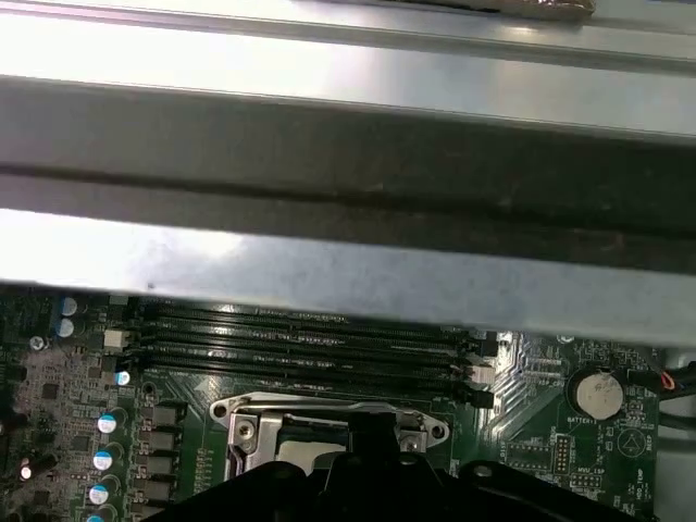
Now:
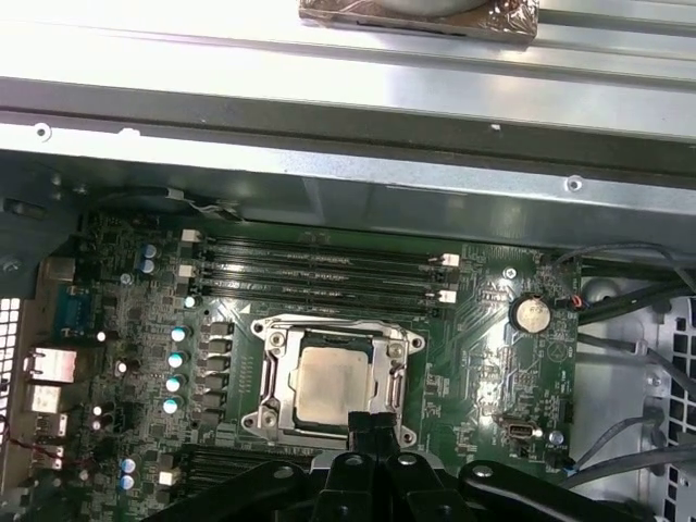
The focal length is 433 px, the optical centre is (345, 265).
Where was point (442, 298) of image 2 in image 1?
[475, 377]
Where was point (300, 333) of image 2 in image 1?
[277, 421]
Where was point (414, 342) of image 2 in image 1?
[435, 430]
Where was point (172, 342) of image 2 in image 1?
[100, 432]
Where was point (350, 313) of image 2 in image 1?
[347, 391]
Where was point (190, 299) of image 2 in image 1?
[124, 374]
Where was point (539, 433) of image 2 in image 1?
out of view
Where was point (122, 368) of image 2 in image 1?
[25, 473]
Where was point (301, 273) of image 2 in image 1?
[279, 335]
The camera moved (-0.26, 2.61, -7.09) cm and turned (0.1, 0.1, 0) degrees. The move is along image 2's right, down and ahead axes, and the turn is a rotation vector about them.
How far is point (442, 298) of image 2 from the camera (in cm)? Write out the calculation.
Match in image 1: (475, 377)
Lens distortion: small
Without the rotation = (475, 377) rotated by (-0.1, -0.1, 0) degrees = (474, 378)
Disparity in y = 378 − 298 = 80 px
Pixels from centre = 378 − 265 = 113 px
Depth = (focal length × move down − pixels from centre × move ahead) ÷ disparity = (433 × 2.61 − 113 × (-7.09)) ÷ 80 = (1130.13 − (-801.17)) ÷ 80 = 1931.3 ÷ 80 = 24.1 cm
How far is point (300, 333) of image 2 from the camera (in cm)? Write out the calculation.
Match in image 1: (277, 421)
Lens distortion: small
Without the rotation = (277, 421) rotated by (-0.1, -0.1, 0) degrees = (276, 422)
Disparity in y = 422 − 333 = 89 px
Pixels from centre = 422 − 265 = 157 px
Depth = (focal length × move down − pixels from centre × move ahead) ÷ disparity = (433 × 2.61 − 157 × (-7.09)) ÷ 89 = (1130.13 − (-1113.13)) ÷ 89 = 2243.26 ÷ 89 = 25.2 cm
